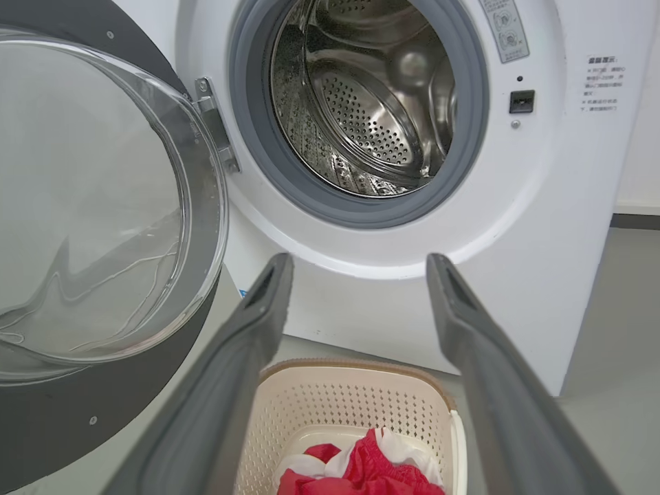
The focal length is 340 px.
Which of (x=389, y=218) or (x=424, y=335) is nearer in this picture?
(x=389, y=218)

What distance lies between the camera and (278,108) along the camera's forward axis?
0.537 meters

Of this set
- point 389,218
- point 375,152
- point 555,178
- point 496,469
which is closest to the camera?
point 496,469

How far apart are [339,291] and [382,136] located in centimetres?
41.5

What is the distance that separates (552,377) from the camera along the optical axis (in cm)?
49.7

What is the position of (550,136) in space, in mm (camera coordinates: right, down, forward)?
(222, -112, 329)

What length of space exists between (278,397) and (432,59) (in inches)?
27.26

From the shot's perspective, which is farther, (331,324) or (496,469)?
(331,324)

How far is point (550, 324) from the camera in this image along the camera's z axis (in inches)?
17.47

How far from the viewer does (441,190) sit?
42.2 centimetres

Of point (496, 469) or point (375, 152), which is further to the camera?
point (375, 152)

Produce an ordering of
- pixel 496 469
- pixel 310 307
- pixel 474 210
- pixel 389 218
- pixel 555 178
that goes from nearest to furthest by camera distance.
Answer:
pixel 496 469 → pixel 555 178 → pixel 474 210 → pixel 389 218 → pixel 310 307

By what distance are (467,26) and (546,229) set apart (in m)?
0.232

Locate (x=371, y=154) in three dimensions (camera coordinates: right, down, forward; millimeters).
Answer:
(102, -231, 844)

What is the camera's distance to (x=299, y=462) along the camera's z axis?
485 mm

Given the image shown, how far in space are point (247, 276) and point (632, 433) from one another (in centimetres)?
68.0

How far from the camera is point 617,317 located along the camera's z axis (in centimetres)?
64.1

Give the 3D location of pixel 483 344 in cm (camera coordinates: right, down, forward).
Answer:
(3.5, 2.3, 7.7)

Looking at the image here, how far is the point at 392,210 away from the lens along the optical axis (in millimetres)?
472

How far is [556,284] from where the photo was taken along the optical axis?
0.407 m

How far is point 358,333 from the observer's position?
0.635 m

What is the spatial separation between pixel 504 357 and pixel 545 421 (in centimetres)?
1.6

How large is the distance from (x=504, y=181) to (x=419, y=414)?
0.357 metres
